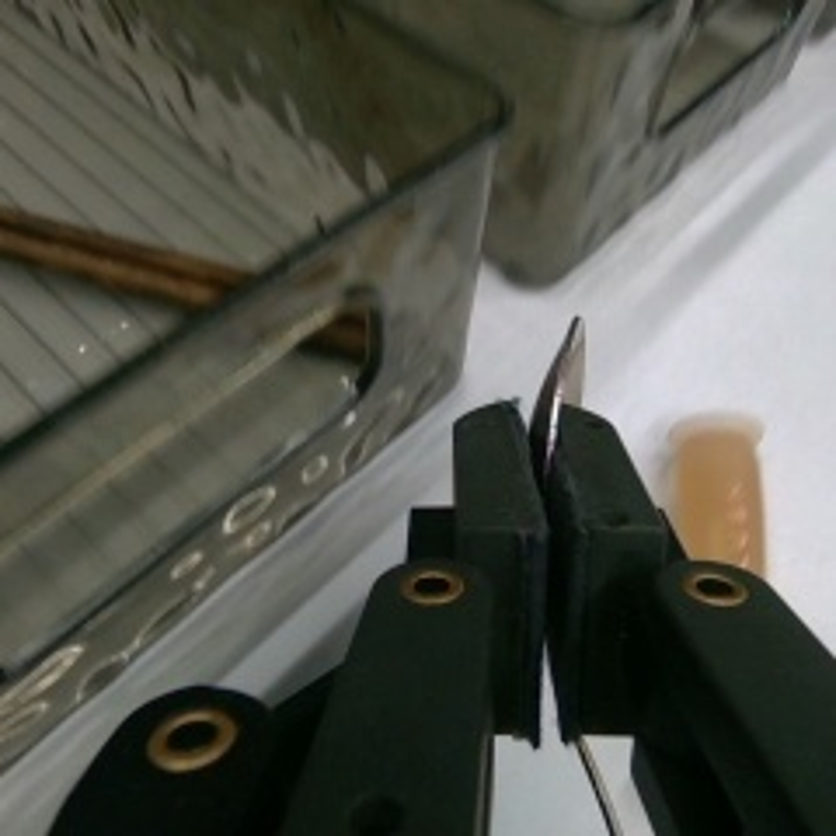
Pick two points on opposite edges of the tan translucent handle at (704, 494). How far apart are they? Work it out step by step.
Real size ≈ 1.9 cm
Edges: (674, 494), (761, 494)
Size in the image = 761 − 674 = 87 px
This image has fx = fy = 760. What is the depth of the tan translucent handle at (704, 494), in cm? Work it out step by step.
Distance from the camera = focal length × real size / size in the image = 760 × 1.9 / 87 = 16.6 cm
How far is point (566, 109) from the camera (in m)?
0.158
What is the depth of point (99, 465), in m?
0.098
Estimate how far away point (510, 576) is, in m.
0.079
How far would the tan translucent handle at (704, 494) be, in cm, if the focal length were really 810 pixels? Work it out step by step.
Distance from the camera = focal length × real size / size in the image = 810 × 1.9 / 87 = 17.7 cm
